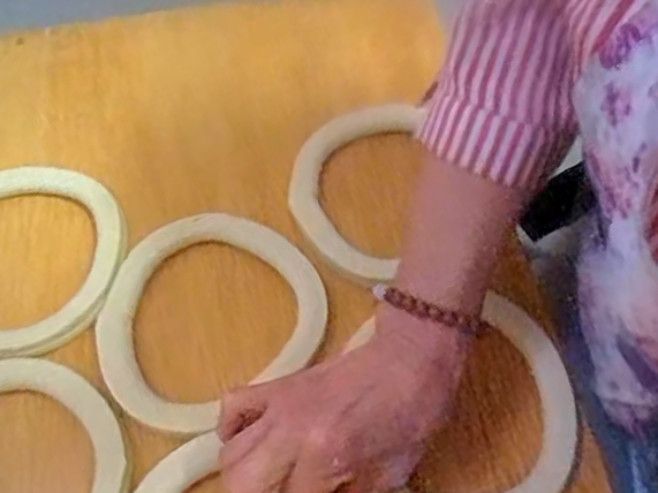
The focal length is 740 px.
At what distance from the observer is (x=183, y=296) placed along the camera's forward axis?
1.675 feet

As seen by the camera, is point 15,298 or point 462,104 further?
point 15,298

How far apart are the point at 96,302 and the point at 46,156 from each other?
0.156 m

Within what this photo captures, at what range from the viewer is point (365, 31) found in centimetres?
62.1

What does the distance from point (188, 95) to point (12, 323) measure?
0.768 feet

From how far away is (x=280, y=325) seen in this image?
524 millimetres

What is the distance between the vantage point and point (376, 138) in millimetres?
552

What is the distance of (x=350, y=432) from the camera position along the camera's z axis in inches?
13.93

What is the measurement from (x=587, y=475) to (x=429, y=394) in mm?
127

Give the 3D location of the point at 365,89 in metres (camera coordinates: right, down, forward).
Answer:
(0.030, -0.128, 0.607)

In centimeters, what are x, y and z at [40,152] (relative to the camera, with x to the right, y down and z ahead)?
(-22.7, -7.4, 57.8)

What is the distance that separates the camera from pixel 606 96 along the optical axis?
0.854 feet

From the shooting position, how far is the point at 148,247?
494 millimetres

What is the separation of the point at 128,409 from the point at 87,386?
34mm

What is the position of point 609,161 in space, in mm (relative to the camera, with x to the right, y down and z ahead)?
(99, -30, 266)

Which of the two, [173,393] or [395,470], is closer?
[395,470]

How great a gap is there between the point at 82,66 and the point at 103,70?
0.018 m

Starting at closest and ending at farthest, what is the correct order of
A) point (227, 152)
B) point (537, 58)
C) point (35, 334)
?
point (537, 58)
point (35, 334)
point (227, 152)

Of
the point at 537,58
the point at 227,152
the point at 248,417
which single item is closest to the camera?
the point at 537,58

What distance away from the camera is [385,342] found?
38.8 cm

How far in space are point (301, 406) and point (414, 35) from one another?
0.356m

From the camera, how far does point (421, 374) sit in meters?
0.372

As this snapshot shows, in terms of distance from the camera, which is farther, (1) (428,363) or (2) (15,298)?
(2) (15,298)
